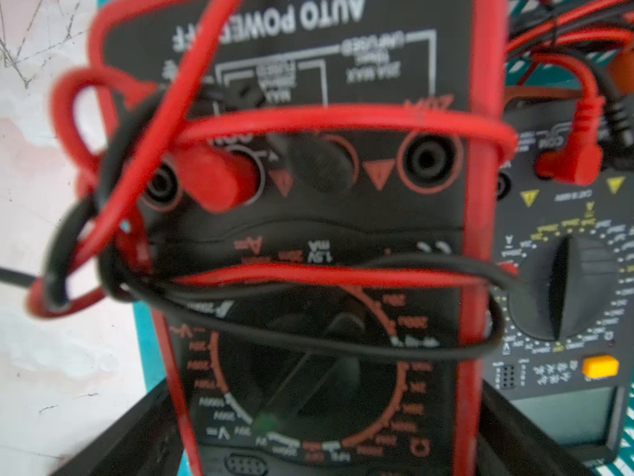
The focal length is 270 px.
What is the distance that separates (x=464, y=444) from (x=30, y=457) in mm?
344

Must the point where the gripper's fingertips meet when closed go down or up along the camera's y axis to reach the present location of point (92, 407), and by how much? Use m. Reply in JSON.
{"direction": "down", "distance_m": 0.080}

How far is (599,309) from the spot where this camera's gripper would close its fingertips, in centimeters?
11.7

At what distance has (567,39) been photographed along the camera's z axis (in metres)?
0.100

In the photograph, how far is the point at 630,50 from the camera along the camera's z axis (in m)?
0.104

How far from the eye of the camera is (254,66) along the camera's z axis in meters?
0.051

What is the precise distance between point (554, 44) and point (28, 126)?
318 millimetres

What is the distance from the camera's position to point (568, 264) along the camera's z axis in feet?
0.329

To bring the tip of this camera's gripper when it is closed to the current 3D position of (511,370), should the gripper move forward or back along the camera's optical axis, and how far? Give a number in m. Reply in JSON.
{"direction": "forward", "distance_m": 0.020}

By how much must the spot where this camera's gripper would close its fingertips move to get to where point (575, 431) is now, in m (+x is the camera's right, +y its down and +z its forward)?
(0.124, 0.039, 0.033)

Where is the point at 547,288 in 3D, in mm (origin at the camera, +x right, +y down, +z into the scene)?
(93, 19, 106)

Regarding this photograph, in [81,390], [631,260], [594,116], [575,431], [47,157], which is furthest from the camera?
[81,390]

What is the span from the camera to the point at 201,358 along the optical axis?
7.0cm

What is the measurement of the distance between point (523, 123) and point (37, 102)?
299mm

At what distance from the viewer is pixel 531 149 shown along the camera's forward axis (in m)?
0.091

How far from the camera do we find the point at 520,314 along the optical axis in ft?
0.357

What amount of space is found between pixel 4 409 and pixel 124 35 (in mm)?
326

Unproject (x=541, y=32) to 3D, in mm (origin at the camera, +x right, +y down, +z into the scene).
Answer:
(86, -74, 99)

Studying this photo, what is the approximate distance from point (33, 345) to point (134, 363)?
0.271 ft

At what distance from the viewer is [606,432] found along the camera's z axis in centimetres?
13.0

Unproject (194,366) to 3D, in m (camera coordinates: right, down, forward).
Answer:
(-0.032, 0.031, 0.071)

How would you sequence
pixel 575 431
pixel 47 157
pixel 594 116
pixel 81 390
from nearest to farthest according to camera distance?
1. pixel 594 116
2. pixel 575 431
3. pixel 47 157
4. pixel 81 390

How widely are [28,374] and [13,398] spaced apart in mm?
25

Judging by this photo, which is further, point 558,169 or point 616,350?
point 616,350

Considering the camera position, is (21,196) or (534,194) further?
(21,196)

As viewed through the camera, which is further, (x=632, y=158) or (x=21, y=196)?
(x=21, y=196)

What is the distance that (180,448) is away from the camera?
8.6cm
